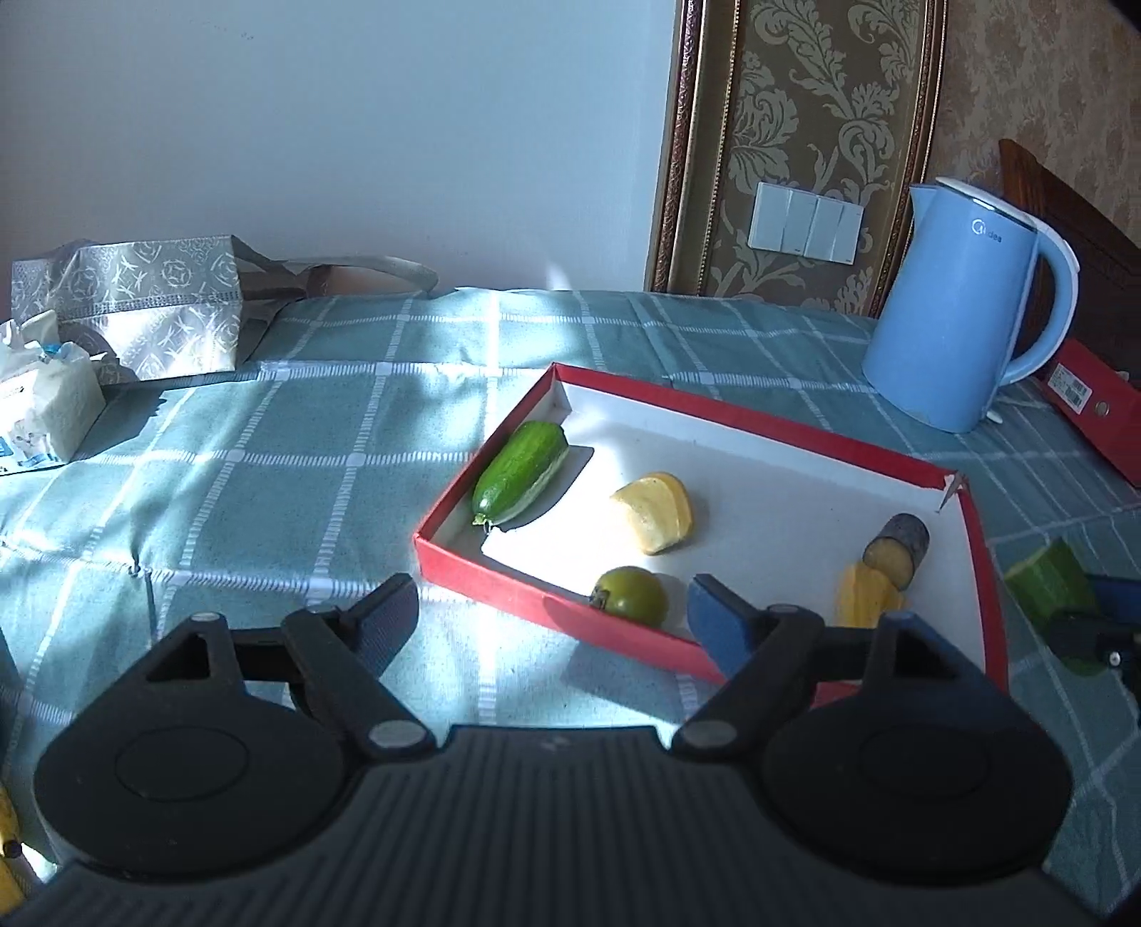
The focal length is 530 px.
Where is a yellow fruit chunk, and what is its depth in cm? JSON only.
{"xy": [657, 510], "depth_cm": 27.5}
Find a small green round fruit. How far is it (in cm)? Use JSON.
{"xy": [632, 603], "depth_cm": 22.4}
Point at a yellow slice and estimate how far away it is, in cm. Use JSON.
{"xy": [866, 603], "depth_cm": 23.0}
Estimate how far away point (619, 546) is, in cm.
28.7
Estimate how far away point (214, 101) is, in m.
0.462
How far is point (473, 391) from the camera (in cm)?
39.8
